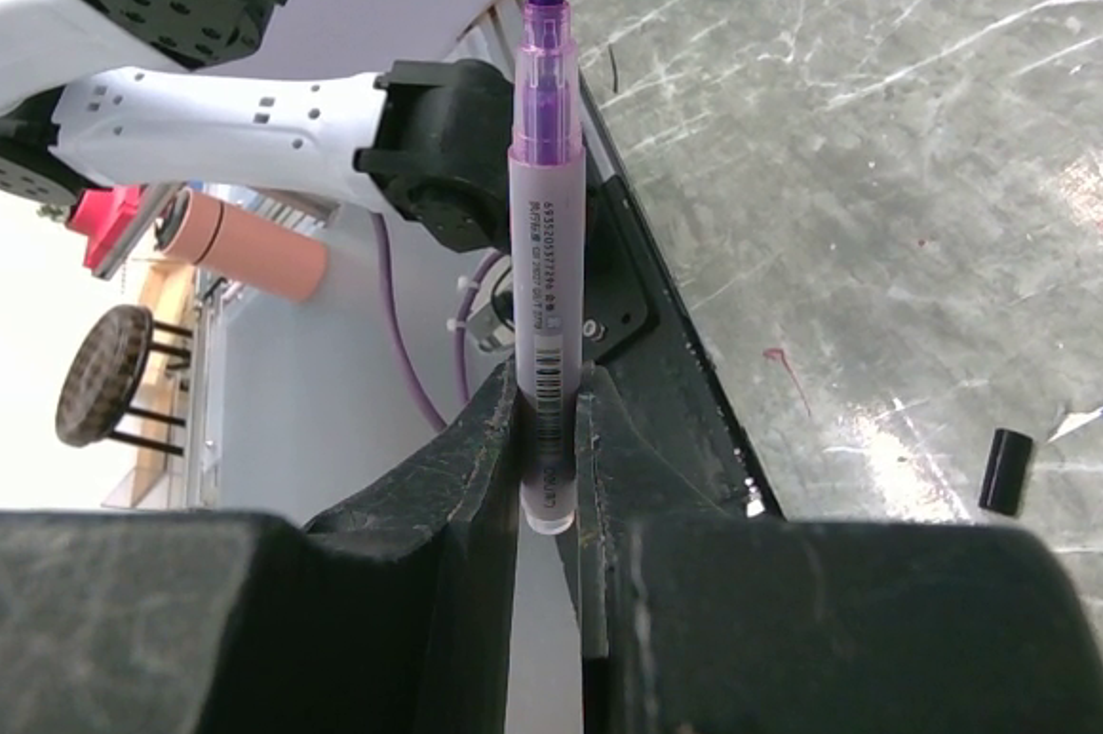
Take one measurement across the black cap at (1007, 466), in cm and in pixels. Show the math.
Actual span ≈ 3.0 cm
Edges: (997, 511), (1016, 431)
Span in the image = √((1016 - 997)² + (511 - 431)²) = 82 px
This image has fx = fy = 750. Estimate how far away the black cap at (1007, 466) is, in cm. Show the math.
Depth = focal length × actual span / span in the image = 750 × 3.0 / 82 = 27.4 cm
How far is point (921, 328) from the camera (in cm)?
31.9
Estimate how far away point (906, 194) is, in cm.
34.5
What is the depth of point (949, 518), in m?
0.286
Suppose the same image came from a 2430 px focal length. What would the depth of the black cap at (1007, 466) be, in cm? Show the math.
Depth = focal length × actual span / span in the image = 2430 × 3.0 / 82 = 88.9 cm
